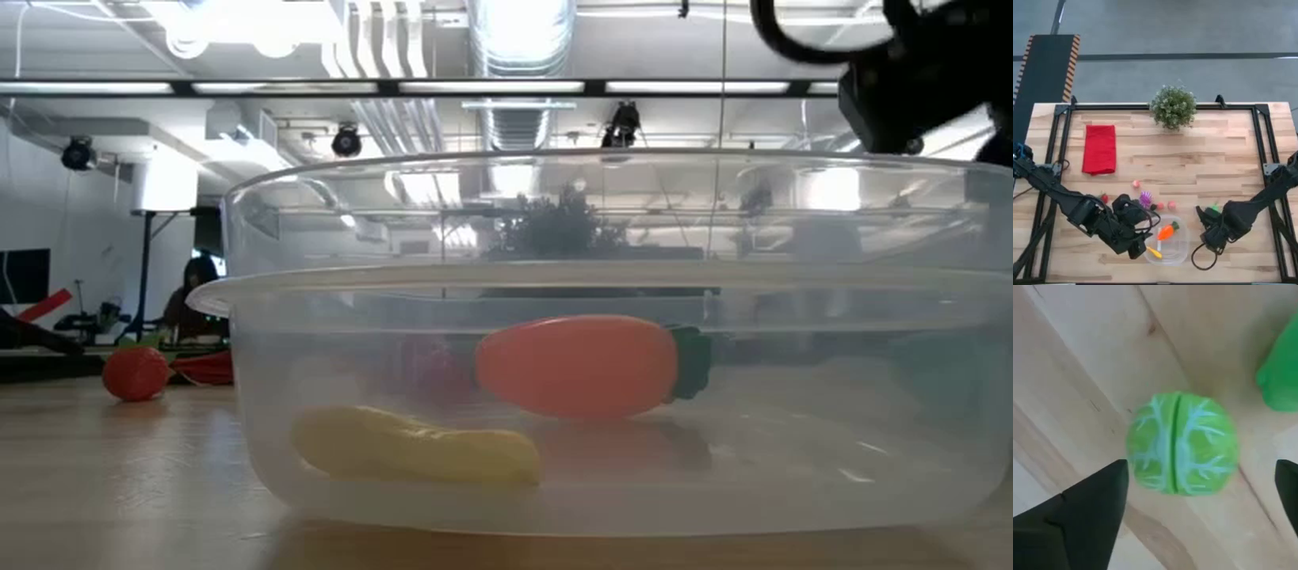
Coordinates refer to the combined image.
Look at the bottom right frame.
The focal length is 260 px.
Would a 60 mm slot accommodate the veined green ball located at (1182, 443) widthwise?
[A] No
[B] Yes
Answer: B
